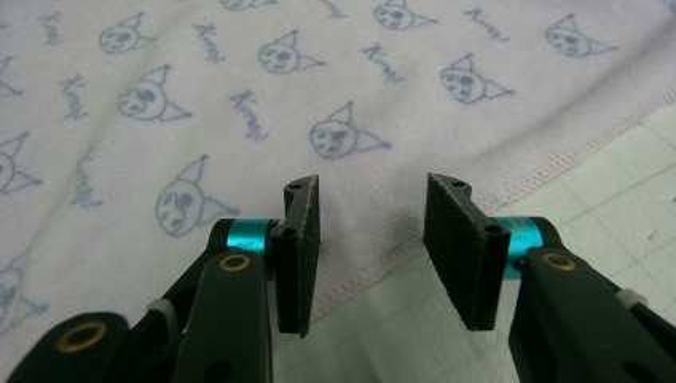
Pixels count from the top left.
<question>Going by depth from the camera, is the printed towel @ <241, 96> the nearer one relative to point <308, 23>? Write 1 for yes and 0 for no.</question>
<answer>1</answer>
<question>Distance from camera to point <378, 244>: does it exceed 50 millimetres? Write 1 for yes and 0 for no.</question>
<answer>1</answer>
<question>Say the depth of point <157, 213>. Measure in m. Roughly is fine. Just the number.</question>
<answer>0.12</answer>
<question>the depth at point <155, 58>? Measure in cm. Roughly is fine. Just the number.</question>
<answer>15</answer>
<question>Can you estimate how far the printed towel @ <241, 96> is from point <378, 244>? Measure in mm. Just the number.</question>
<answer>83</answer>
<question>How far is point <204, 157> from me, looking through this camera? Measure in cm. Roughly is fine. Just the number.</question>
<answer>13</answer>
